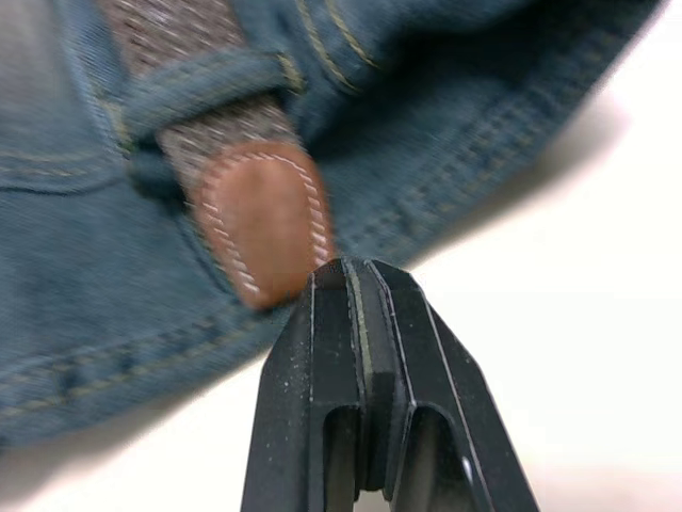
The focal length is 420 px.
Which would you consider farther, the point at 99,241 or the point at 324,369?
the point at 99,241

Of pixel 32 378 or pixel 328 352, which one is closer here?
pixel 328 352

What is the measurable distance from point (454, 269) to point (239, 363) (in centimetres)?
6.3

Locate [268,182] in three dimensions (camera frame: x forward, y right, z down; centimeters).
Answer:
(10.0, -1.7, -1.7)

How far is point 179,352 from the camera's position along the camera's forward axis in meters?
0.100

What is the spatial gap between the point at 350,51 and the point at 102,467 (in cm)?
11.9

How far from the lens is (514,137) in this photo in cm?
11.8

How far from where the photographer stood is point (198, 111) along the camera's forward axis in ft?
0.320

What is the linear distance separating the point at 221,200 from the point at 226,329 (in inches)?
1.24

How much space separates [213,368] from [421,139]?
0.083m

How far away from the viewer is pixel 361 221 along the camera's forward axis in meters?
0.115

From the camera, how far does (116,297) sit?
0.105 meters

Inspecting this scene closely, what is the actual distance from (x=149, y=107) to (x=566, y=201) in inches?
4.55

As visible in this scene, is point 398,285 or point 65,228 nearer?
point 398,285

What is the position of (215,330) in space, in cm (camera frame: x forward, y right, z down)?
(10.3, -3.1, 1.8)

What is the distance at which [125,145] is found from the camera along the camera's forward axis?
0.330ft

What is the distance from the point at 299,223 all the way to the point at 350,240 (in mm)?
17

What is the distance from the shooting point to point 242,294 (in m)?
0.099

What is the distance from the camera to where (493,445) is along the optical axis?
5.4 cm

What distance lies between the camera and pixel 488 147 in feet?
0.387

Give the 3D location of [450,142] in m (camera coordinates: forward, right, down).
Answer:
(0.119, 0.031, -0.032)
